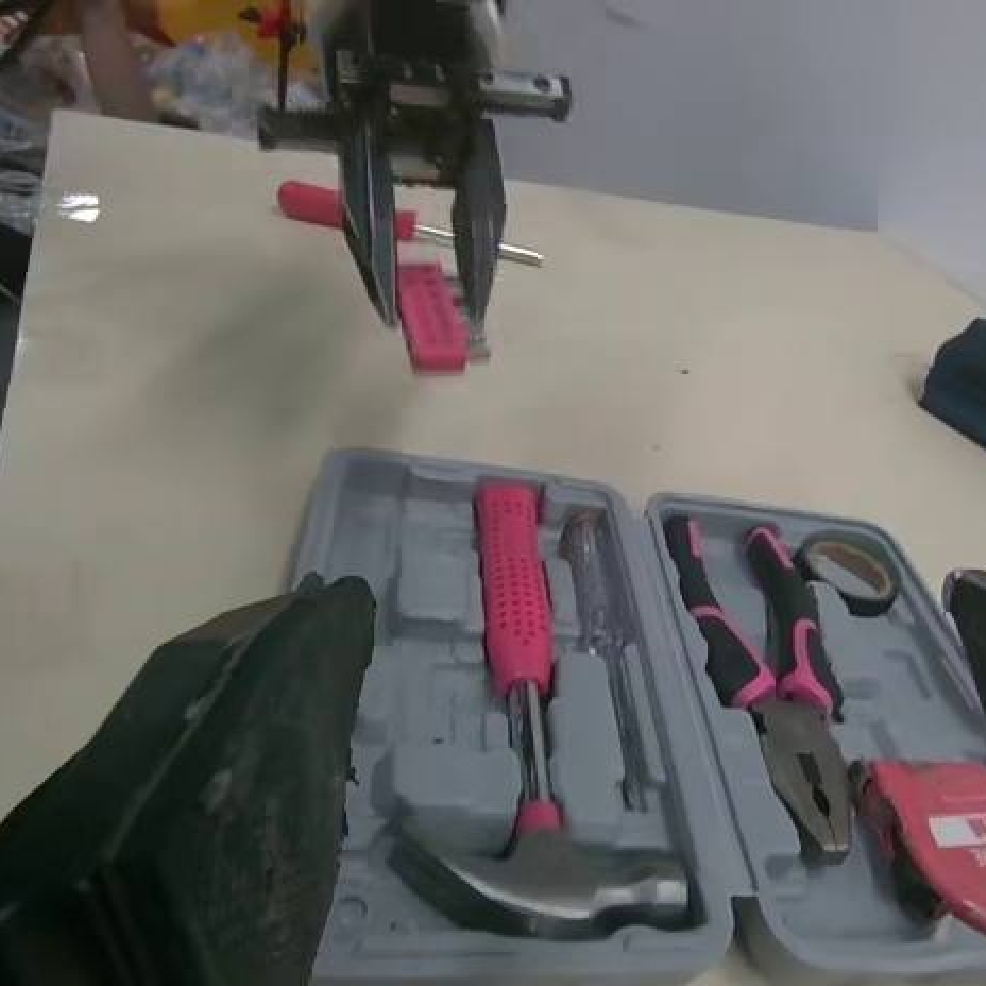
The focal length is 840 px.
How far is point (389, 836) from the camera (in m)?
0.201
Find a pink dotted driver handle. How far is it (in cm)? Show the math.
Position in the image: (517, 617)
Edges: (485, 593), (546, 588)
Span in pixels = √((546 - 485)² + (593 - 588)²) = 61 px
Actual span ≈ 2.0 cm
Distance = focal length × actual span / span in pixels = 840 × 2.0 / 61 = 27.5 cm
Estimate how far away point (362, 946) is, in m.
0.176
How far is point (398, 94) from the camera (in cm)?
26.2
